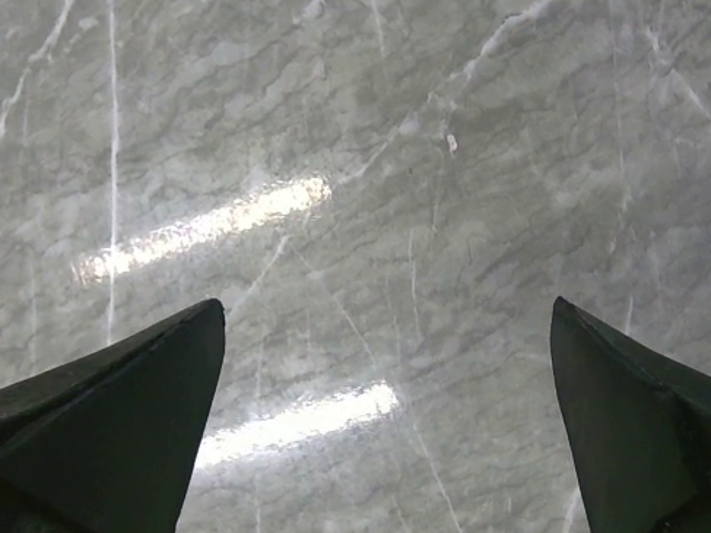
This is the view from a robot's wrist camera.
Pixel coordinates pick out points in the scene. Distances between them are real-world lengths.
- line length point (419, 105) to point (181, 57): 10.9 cm.
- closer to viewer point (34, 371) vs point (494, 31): Point (494, 31).
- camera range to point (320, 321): 26.0 cm.
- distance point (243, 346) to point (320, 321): 3.9 cm.
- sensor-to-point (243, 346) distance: 26.9 cm.
